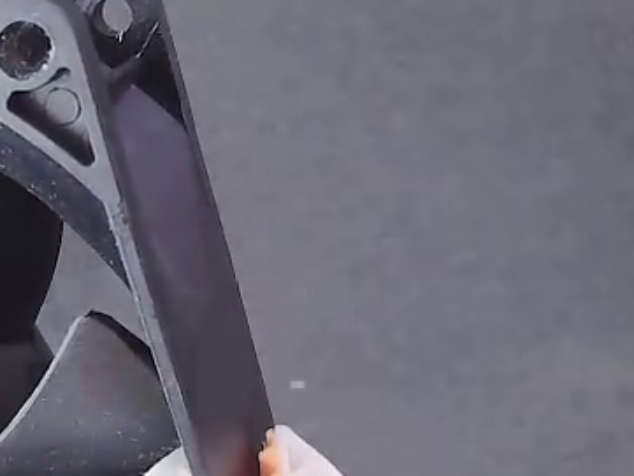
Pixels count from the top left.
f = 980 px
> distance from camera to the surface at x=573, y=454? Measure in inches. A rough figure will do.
About 12 inches.
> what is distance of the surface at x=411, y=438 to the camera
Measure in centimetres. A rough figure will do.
About 32 centimetres.
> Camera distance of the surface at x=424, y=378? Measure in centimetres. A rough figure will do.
About 32 centimetres.
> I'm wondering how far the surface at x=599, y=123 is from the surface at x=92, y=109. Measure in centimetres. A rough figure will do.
About 25 centimetres.
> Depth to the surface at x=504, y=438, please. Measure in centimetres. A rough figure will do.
About 32 centimetres.
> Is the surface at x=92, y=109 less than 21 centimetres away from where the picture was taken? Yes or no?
Yes.
